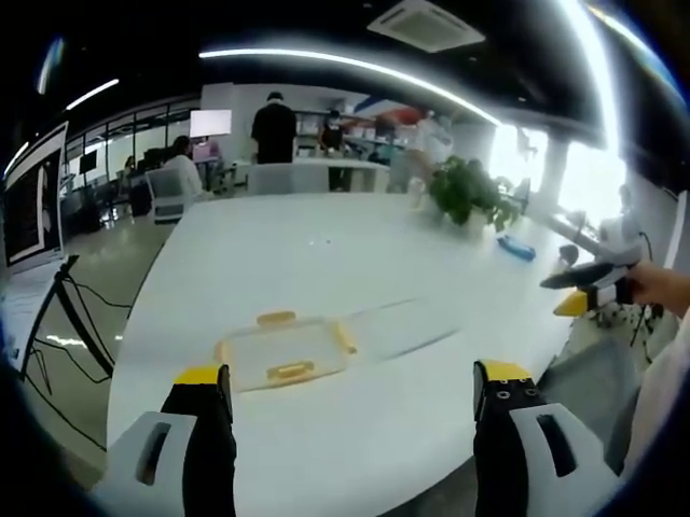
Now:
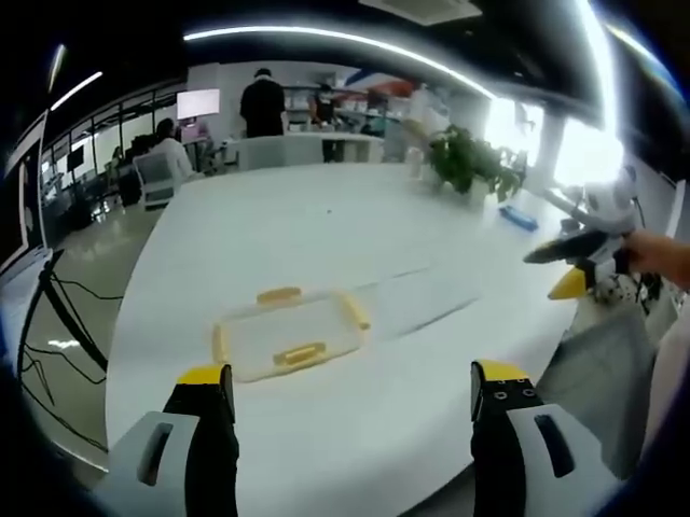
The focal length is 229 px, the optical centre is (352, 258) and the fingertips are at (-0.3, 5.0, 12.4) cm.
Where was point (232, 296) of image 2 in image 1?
[233, 316]
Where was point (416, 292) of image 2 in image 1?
[404, 321]
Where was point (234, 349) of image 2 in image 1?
[233, 362]
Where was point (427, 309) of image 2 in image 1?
[413, 337]
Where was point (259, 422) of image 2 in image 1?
[252, 431]
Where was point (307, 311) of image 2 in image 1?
[301, 334]
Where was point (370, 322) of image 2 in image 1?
[357, 347]
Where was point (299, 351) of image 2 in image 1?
[290, 367]
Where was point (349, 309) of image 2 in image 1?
[338, 334]
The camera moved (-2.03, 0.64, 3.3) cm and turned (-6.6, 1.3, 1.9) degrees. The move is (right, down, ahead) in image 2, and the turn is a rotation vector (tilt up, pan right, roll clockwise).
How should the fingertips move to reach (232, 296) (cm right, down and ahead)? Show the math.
Match in image 1: (233, 316)
Lens distortion: too large to triangulate
Estimated depth ~ 31.4 cm
Right of the camera ~ -18.4 cm
Down from the camera ~ 5.8 cm
From the fingertips = (right, down, depth) - fingertips = (-18.4, 5.8, 31.4) - (-0.3, 5.0, 12.4) = (-18.1, 0.8, 19.0) cm
Between the fingers? no
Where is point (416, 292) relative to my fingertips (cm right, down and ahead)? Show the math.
Match in image 1: (404, 321)
Lens distortion: small
With the camera's turn undone = (404, 321) rotated by (6.6, -1.3, -1.9) degrees = (399, 292)
Shift in x = 399 - 416 = -17 px
Pixels from centre = 399 - 352 = 47 px
Depth = (focal length * move right - pixels from centre * move ahead) / shift = (229 * (-2.03) - 47 * 3.3) / (-17) = (-464.87 - 155.1) / (-17) = -619.97 / (-17) = 36.5 cm
Right of the camera ~ 10.6 cm
Down from the camera ~ 5.5 cm
From the fingertips = (right, down, depth) - fingertips = (10.6, 5.5, 36.5) - (-0.3, 5.0, 12.4) = (10.9, 0.5, 24.1) cm
Between the fingers? no
